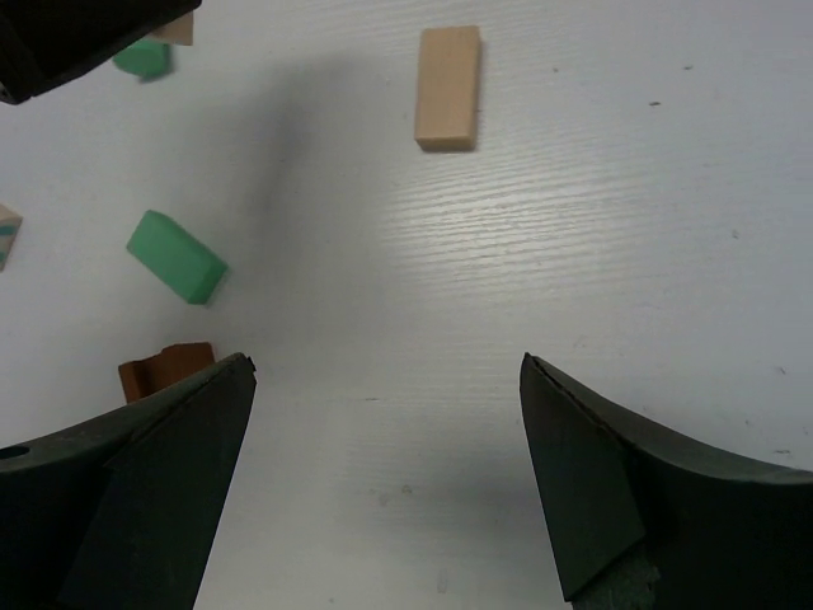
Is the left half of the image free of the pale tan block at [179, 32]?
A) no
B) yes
A)
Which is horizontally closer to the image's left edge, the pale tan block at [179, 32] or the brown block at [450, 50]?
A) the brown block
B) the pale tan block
B)
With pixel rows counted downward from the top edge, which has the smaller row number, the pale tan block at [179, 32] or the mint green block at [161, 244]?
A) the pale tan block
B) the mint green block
A)
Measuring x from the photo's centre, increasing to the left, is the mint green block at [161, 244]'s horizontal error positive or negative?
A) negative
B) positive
B)
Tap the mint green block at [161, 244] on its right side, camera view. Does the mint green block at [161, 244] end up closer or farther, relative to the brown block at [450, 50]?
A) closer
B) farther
B)
